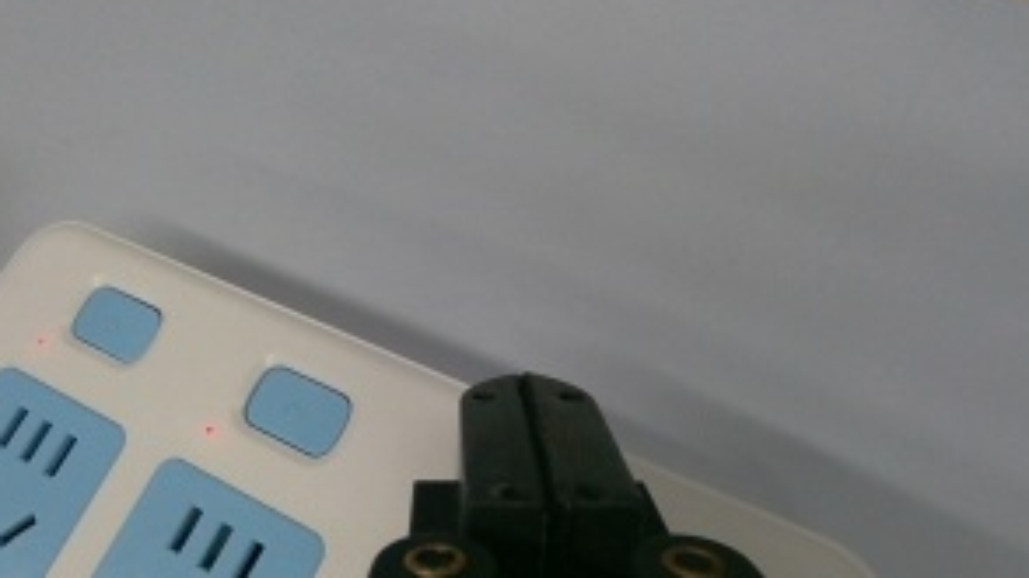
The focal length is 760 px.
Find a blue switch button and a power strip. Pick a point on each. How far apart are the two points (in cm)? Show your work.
Blue switch button: pixel (299, 408), depth ≈ 12.4 cm
Power strip: pixel (159, 450), depth ≈ 12.7 cm
Gap across the image ≈ 2.5 cm
Depth gap = 12.7 − 12.4 = 0.3 cm
Total distance = √(gap across the image² + depth gap²) = √(2.5² + 0.3²) = 2.5 cm
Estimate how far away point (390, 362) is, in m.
0.124
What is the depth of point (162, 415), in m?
0.129
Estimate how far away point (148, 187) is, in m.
0.185
